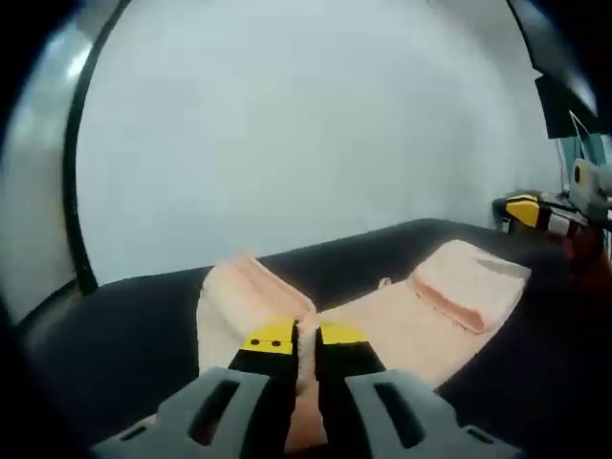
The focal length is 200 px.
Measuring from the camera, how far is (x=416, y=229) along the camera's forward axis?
21.53 inches

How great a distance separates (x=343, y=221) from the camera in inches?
23.00

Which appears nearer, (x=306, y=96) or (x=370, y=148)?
(x=306, y=96)

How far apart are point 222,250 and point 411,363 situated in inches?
19.46

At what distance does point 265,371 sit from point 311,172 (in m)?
0.514

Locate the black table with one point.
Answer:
(124, 335)

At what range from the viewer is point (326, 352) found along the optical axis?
7.7cm

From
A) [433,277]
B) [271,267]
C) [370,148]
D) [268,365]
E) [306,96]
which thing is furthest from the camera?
[370,148]

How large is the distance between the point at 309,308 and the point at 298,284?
0.215 m

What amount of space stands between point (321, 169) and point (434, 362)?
0.506 metres

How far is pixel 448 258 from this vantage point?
0.840 ft

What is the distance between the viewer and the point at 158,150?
0.398 metres

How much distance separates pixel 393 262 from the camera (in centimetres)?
35.9

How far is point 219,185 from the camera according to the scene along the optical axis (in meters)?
0.470

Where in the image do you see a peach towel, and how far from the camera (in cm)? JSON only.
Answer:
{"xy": [402, 319], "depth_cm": 19.7}

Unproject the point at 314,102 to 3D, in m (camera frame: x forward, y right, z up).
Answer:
(0.496, 0.008, 0.359)

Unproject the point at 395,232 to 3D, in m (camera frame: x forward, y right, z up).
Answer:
(0.551, 0.243, -0.009)

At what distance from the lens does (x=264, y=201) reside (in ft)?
1.679

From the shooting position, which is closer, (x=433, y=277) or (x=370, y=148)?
(x=433, y=277)
